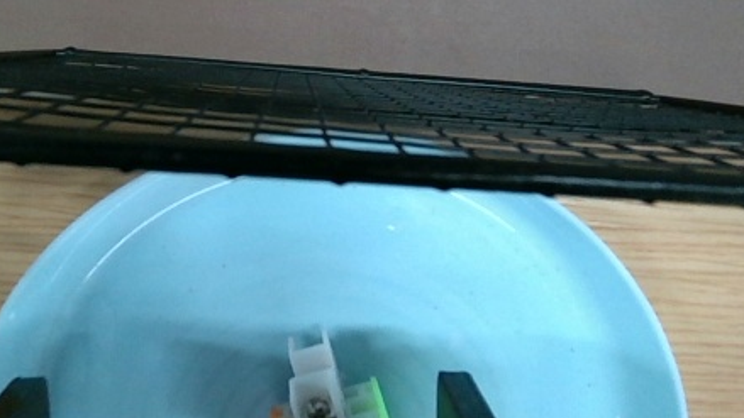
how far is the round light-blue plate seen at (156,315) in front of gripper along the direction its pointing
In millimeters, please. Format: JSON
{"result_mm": 13}
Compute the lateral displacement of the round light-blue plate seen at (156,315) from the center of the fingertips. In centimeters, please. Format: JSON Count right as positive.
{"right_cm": -2.5}
